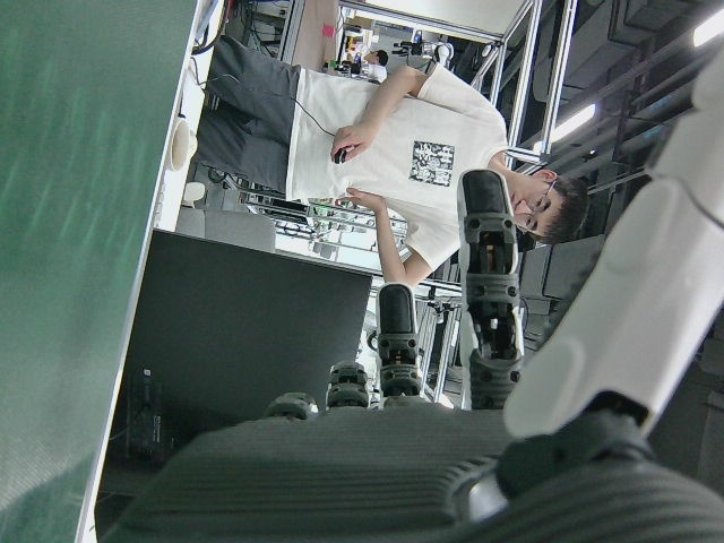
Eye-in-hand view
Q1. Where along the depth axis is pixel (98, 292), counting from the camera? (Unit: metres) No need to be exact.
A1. 0.21

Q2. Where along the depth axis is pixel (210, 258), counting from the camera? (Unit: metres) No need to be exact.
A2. 0.59

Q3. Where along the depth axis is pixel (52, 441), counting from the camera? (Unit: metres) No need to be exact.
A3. 0.19

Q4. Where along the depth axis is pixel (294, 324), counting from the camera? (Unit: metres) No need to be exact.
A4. 0.60

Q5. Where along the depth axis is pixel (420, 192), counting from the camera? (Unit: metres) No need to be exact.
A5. 1.55

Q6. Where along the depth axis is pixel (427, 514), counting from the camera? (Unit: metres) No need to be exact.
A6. 0.08

